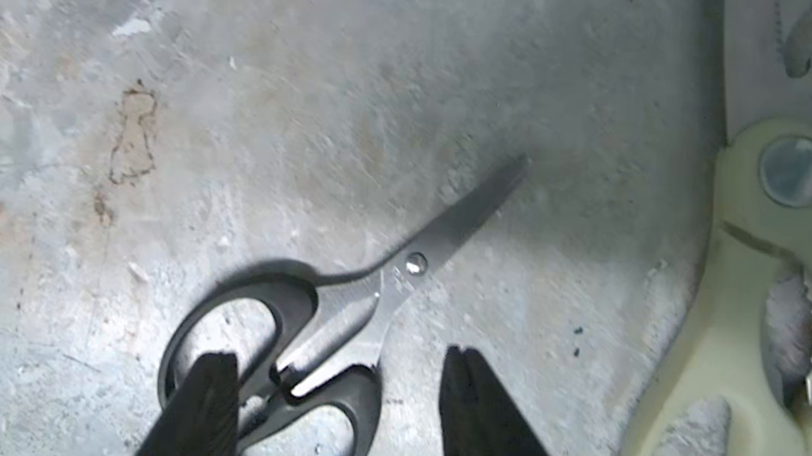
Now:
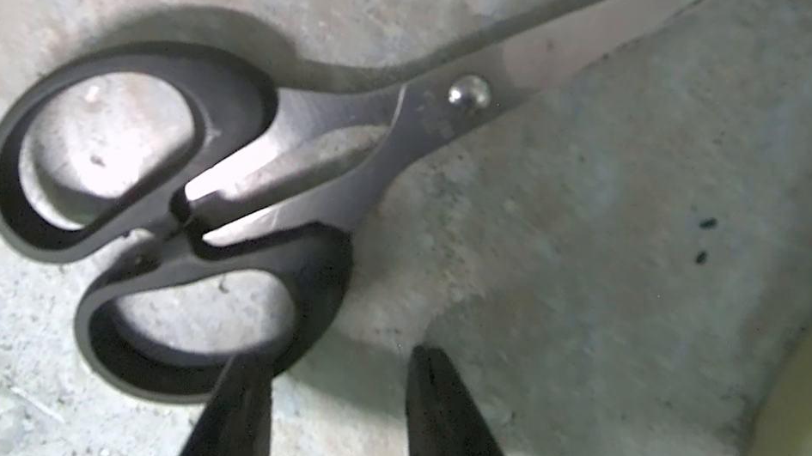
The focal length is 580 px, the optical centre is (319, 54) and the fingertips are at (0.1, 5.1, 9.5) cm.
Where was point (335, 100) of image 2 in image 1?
[348, 286]
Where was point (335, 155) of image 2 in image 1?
[354, 319]
